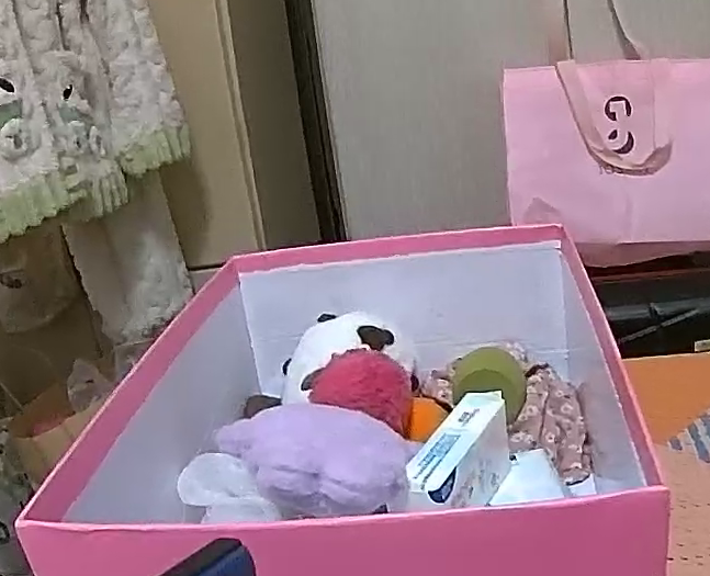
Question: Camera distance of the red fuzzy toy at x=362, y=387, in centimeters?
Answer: I'd estimate 39.1cm.

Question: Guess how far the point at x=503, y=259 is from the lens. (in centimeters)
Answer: Somewhere near 48.5cm.

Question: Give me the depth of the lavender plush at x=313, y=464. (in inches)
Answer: It's about 11.8in away.

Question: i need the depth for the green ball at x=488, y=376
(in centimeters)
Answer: Depth: 42.6cm.

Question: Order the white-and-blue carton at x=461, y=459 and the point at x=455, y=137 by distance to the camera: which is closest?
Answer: The white-and-blue carton at x=461, y=459 is nearer the lens.

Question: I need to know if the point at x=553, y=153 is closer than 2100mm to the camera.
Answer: Yep.

